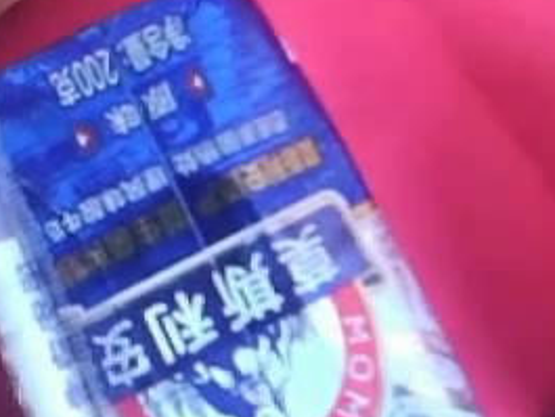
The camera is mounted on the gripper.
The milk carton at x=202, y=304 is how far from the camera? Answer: Roughly 4.9 inches.
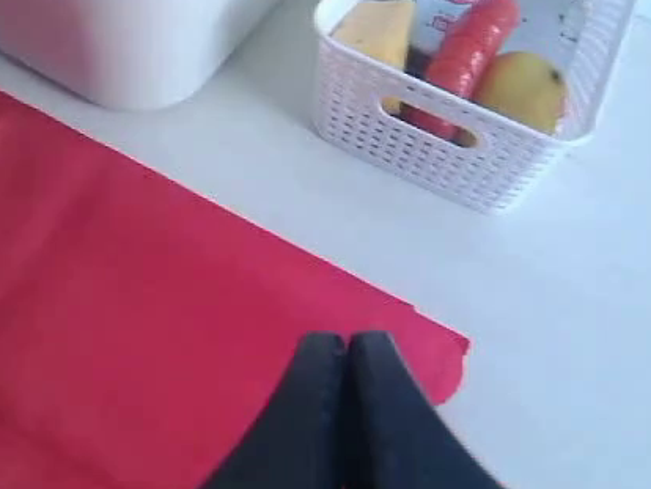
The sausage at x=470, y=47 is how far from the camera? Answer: Roughly 15.6 inches.
